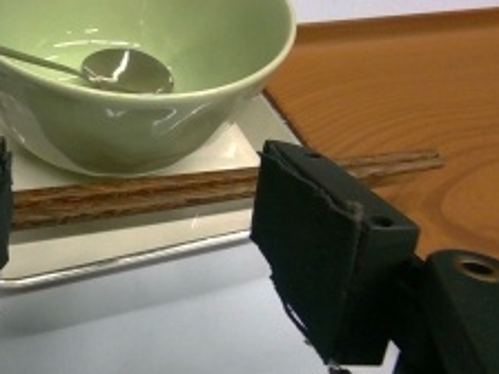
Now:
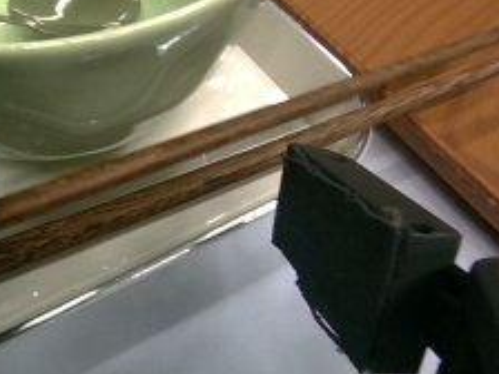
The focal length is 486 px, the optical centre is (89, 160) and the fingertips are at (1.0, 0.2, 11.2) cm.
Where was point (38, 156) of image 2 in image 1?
[86, 171]
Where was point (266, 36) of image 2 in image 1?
[258, 124]
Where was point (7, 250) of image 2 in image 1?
[50, 214]
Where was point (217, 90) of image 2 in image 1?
[216, 151]
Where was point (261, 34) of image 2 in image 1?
[255, 122]
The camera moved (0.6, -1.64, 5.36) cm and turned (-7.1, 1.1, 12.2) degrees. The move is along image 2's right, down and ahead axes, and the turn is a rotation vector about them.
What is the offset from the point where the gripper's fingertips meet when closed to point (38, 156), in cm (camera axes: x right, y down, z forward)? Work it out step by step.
Match in image 1: (86, 171)
Lens distortion: small
Without the rotation = (86, 171) rotated by (7.1, -1.1, -12.2) degrees = (73, 112)
Disparity in y = 112 − 156 = -44 px
Pixels from centre = 112 − 160 = -48 px
Depth = (focal length × move down − pixels from centre × move ahead) ÷ disparity = (486 × (-1.64) − (-48) × 5.36) ÷ (-44) = (-797.04 − (-257.28)) ÷ (-44) = -539.76 ÷ (-44) = 12.3 cm
Right of the camera = (x − centre x) × depth ÷ focal length = (38 − 89) × 12.3 ÷ 486 = -1.3 cm
Down from the camera = (y − centre y) × depth ÷ focal length = (156 − 160) × 12.3 ÷ 486 = -0.1 cm
Offset = (right, down, depth) − fingertips = (-1.3, -0.1, 12.3) − (1.0, 0.2, 11.2) = (-2.3, -0.3, 1.1) cm
Between the fingers? maybe
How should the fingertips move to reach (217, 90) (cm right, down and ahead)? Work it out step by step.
Match in image 1: (216, 151)
Lens distortion: small, but the shift is too small to rely on once the turn is undone
Depth ≈ 15.6 cm
Right of the camera = (x − centre x) × depth ÷ focal length = (217 − 89) × 15.6 ÷ 486 = 4.1 cm
Down from the camera = (y − centre y) × depth ÷ focal length = (90 − 160) × 15.6 ÷ 486 = -2.2 cm
Offset = (right, down, depth) − fingertips = (4.1, -2.2, 15.6) − (1.0, 0.2, 11.2) = (3.1, -2.4, 4.4) cm
Between the fingers? no
